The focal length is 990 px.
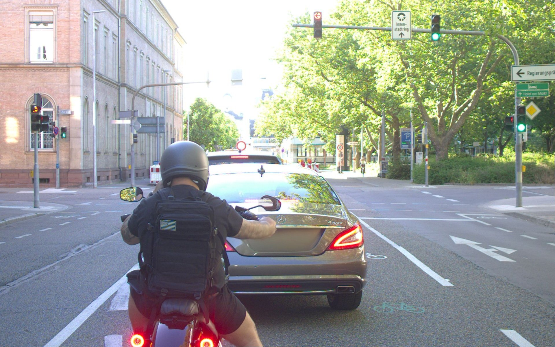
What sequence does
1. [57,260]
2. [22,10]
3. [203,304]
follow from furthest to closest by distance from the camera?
[22,10] → [57,260] → [203,304]

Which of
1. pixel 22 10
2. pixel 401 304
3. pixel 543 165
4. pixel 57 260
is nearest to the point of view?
pixel 401 304

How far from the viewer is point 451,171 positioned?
5495 centimetres

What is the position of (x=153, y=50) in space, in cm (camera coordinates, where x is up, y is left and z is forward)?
(850, 874, 7111)

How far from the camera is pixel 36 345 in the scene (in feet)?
26.8

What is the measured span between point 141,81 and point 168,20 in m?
17.0

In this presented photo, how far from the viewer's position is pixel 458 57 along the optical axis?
52.2m

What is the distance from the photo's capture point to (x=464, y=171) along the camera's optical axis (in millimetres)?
54252

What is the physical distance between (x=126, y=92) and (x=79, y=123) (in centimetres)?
1161

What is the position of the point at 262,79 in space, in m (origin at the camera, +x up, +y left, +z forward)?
(4.73, 0.66, 51.93)

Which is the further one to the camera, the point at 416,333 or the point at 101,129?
the point at 101,129

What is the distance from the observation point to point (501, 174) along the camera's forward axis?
52.4 metres

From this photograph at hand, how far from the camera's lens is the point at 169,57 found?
79.8 m

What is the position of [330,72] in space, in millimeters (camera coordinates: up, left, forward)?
(7467, -4246, 76321)

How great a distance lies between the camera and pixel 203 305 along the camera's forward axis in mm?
4931

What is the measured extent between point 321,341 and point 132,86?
5368cm

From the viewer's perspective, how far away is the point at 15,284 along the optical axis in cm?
1228

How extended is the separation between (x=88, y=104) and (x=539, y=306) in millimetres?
39997

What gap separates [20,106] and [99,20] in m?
6.42

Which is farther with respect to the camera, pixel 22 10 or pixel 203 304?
pixel 22 10

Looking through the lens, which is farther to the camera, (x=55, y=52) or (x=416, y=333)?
(x=55, y=52)

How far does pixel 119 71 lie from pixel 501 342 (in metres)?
51.1

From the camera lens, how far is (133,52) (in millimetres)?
60686
